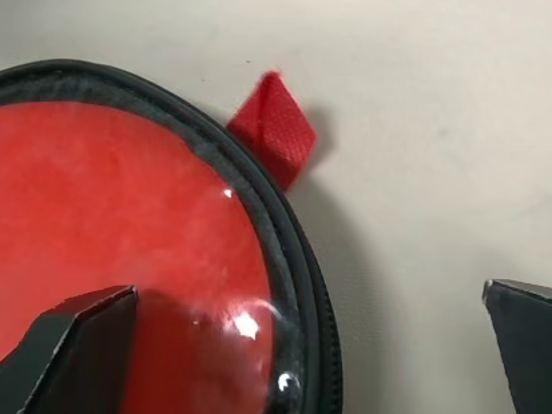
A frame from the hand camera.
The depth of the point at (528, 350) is 8.4 cm.
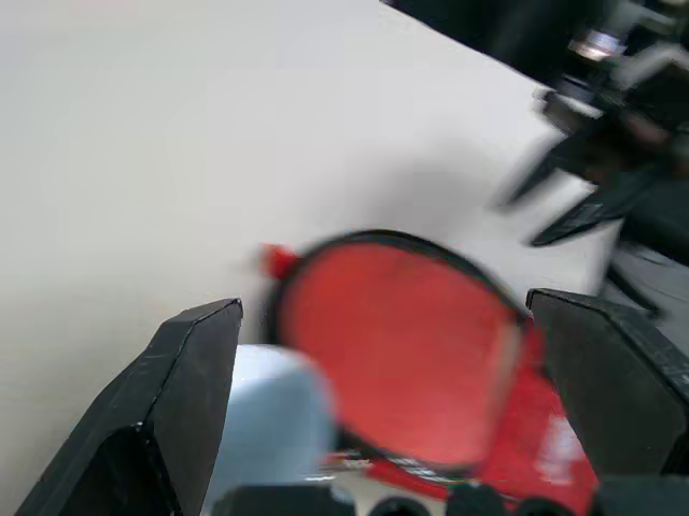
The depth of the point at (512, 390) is 26.4 cm.
